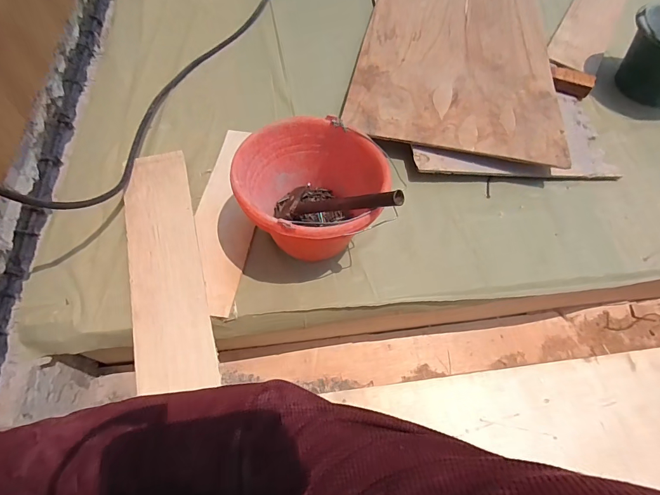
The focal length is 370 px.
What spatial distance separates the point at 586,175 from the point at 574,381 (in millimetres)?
469

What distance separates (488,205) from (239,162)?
52.3 centimetres

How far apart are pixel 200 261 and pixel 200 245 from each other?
0.107ft

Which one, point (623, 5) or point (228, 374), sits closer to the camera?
point (228, 374)

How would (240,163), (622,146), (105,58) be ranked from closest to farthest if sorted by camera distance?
(240,163) → (622,146) → (105,58)

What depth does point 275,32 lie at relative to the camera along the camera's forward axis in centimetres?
104.3

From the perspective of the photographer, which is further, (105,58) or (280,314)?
(105,58)

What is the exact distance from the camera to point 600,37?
42.75 inches

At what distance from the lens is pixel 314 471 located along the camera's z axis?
0.597ft

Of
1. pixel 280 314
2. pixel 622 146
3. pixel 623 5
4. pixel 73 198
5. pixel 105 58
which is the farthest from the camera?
pixel 623 5

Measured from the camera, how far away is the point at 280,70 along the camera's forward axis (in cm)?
96.0

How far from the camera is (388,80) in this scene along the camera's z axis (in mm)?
892

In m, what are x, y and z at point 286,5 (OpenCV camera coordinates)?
(-0.131, -0.735, 1.101)

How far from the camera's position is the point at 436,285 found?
68.3 cm

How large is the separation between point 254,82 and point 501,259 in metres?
0.731

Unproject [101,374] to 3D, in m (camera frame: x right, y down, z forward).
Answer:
(-0.499, 0.276, 0.819)

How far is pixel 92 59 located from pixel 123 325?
72.3 cm

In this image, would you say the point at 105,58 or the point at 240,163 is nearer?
the point at 240,163

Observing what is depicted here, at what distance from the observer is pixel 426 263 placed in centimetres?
69.8

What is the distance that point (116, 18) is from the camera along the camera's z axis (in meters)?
1.041

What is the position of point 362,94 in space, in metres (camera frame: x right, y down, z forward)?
(0.078, -0.364, 0.863)

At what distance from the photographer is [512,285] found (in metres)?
0.711

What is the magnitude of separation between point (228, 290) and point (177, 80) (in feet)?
2.048
